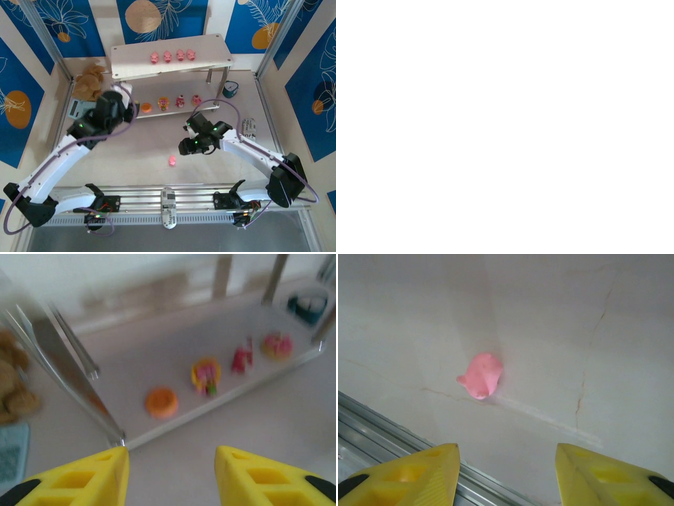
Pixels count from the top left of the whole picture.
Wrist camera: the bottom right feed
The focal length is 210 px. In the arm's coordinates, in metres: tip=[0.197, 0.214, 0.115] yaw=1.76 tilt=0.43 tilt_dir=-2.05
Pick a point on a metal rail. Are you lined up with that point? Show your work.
Metal rail: at (369, 422)
Spot straight below the gripper: (545, 395)
Offset right in the image ≈ -0.244 m
Offset up in the image ≈ -0.065 m
Image right, in the arm's axes = (cos(yaw), sin(yaw)) = (cos(1.76), sin(1.76)) = (-0.188, 0.982)
Image up, in the arm's axes = (-sin(yaw), cos(yaw)) = (-0.982, -0.188)
Move = offset right × image right + offset up × image up = -0.244 × (-0.188, 0.982) + (-0.065) × (-0.982, -0.188) = (0.110, -0.227) m
Target = tip + move = (0.197, 0.214) + (0.110, -0.227) = (0.307, -0.013) m
Distance to move = √(0.110² + (-0.227)²) = 0.252 m
Lined up (within 0.02 m)? 0.252 ≥ 0.02, so no
